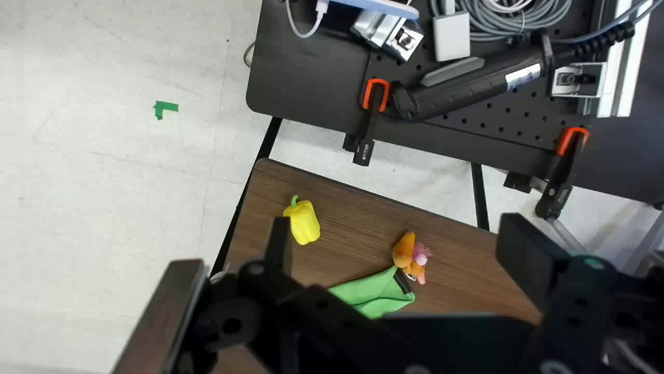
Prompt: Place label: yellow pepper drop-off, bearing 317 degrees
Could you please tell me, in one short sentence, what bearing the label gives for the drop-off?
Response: The label gives a bearing of 317 degrees.

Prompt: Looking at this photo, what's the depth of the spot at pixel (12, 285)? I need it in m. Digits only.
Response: 1.507

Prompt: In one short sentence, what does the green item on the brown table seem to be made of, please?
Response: It seems to be made of soft fabric.

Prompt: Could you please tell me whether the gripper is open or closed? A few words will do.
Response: It is open.

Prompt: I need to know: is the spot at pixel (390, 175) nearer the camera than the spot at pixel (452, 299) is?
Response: Nope

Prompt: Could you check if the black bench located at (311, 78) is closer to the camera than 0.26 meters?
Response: Nope

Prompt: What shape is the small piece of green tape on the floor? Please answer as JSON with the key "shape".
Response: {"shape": "L-shaped"}

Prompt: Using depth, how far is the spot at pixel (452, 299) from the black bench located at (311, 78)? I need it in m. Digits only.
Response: 0.427

